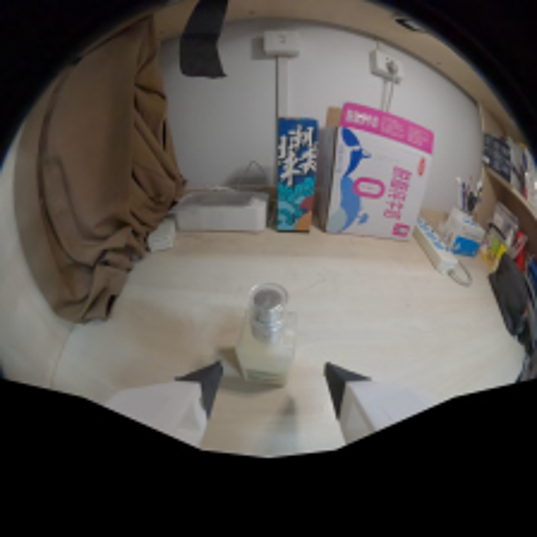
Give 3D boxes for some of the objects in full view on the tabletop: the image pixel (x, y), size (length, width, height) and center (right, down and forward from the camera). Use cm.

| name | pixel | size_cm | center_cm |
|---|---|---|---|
| clear glass bottle | [264, 348] | [4.6, 4.2, 11.4] | [0.0, 6.7, 17.3] |

